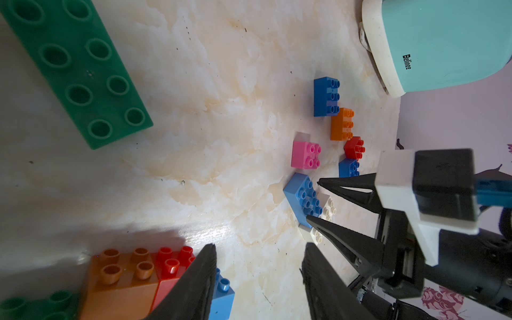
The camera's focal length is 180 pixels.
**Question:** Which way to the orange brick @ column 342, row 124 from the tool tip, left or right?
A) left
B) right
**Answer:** B

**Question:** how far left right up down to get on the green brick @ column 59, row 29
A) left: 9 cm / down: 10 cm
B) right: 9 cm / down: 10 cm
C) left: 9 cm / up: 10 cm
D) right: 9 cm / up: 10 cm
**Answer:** C

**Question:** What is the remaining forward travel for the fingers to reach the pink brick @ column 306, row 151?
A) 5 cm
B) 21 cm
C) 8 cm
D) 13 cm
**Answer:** D

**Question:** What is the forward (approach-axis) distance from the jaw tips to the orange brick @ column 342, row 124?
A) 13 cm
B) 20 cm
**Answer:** B

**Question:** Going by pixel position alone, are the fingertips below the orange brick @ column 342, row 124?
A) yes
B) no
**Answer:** A

